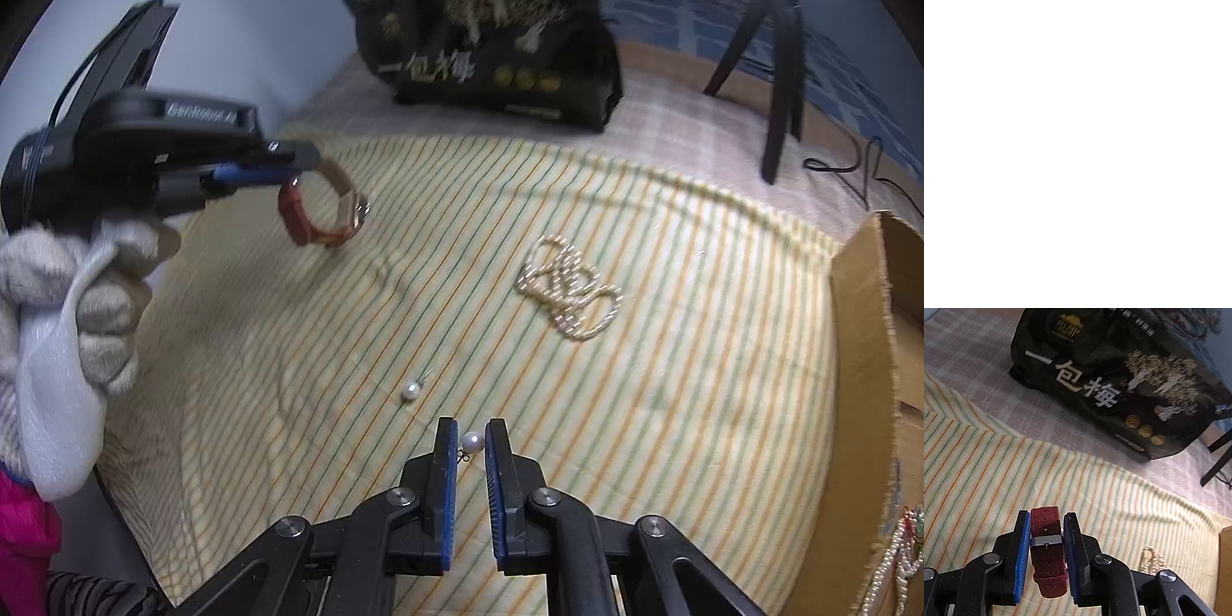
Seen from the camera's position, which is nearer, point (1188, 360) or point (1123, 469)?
point (1188, 360)

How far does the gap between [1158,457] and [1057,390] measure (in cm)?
15.9

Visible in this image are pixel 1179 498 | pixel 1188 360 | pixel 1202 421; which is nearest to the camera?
pixel 1188 360

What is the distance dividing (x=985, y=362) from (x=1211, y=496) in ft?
1.412

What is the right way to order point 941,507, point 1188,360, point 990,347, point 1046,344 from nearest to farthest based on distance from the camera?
1. point 941,507
2. point 1188,360
3. point 1046,344
4. point 990,347

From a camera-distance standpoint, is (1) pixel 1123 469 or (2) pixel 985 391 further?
(1) pixel 1123 469

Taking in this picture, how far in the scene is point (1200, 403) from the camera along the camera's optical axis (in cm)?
20.2

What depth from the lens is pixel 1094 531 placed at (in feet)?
0.673

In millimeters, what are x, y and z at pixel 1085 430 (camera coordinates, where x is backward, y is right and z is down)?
(-255, 9, -38)

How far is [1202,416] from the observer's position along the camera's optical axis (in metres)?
0.213

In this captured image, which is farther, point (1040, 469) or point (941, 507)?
point (1040, 469)

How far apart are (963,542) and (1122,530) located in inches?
6.27

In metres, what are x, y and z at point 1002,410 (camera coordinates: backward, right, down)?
(-0.212, -0.078, -0.055)

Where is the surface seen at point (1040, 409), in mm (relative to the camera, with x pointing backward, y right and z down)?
(-236, -41, -60)

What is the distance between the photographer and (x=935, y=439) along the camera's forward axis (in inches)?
6.37

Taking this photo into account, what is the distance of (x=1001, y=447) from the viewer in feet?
0.622

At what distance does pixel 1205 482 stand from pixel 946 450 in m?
0.404

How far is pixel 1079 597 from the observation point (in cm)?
6.7

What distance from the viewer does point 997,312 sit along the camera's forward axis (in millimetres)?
279

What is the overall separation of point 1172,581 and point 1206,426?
0.694 feet

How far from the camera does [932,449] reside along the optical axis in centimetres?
15.7

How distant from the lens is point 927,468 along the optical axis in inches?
5.89

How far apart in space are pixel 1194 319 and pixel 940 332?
1010mm
